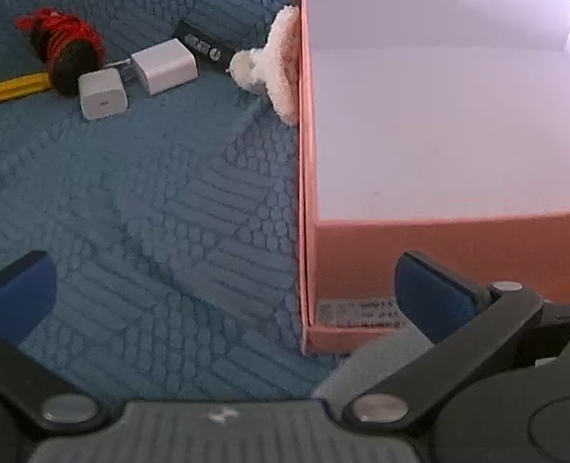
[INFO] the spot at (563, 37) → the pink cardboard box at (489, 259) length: 15 inches
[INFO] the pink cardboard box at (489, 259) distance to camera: 9 inches
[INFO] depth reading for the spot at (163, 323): 14 inches
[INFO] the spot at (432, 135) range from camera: 17 inches
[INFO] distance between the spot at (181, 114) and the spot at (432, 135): 9 inches
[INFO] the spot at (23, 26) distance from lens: 18 inches
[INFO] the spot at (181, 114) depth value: 18 inches
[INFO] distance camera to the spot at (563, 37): 18 inches
